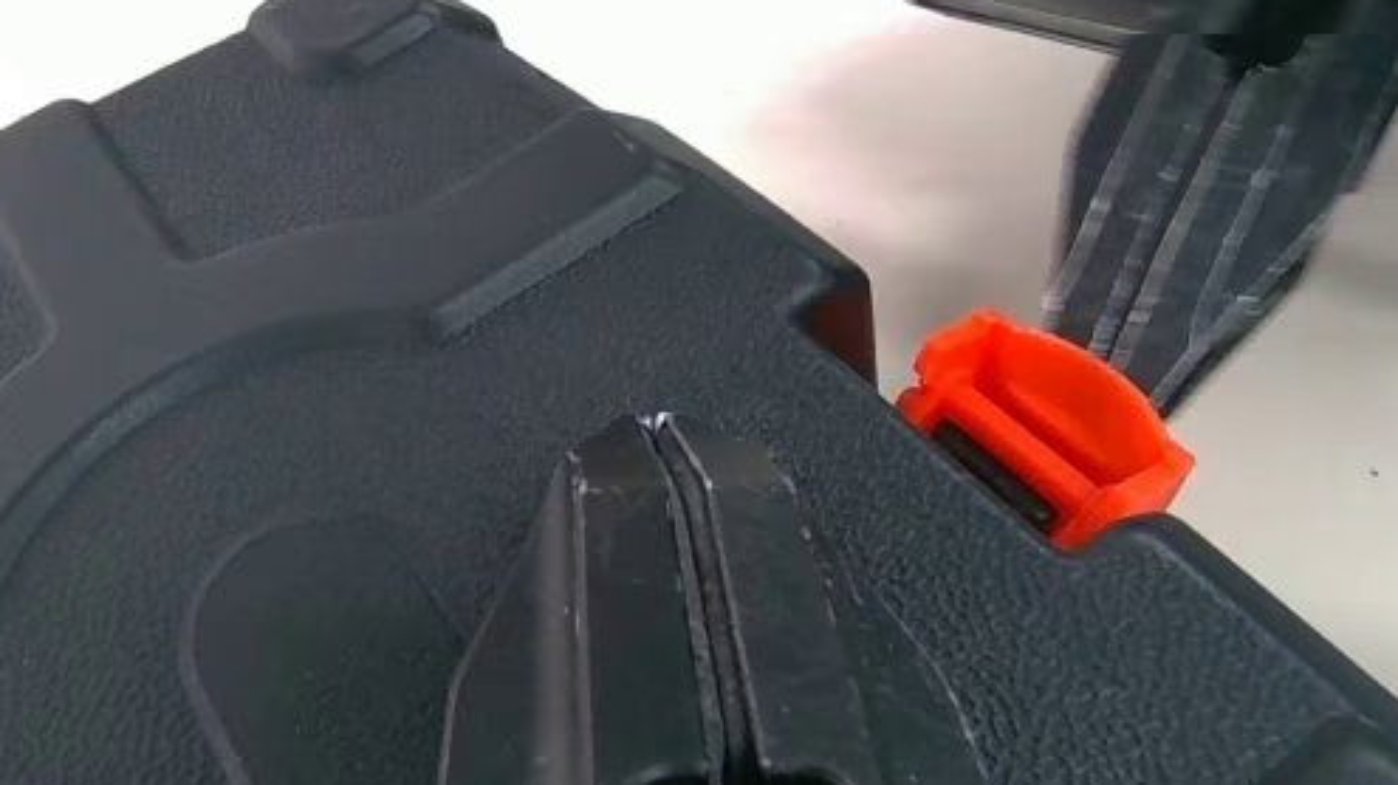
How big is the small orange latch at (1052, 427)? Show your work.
Real size: about 2.5 cm
Endpoints: (939, 333), (1153, 512)
Size in pixels = sqrt((1153 - 939)^2 + (512 - 333)^2) = 279 px
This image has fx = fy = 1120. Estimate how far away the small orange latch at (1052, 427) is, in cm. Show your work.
Depth = focal length * real size / size in pixels = 1120 * 2.5 / 279 = 10.0 cm
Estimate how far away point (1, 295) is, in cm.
13.0
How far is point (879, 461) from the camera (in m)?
0.10
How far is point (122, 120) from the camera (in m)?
0.15
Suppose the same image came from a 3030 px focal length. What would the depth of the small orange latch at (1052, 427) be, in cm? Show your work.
Depth = focal length * real size / size in pixels = 3030 * 2.5 / 279 = 27.2 cm
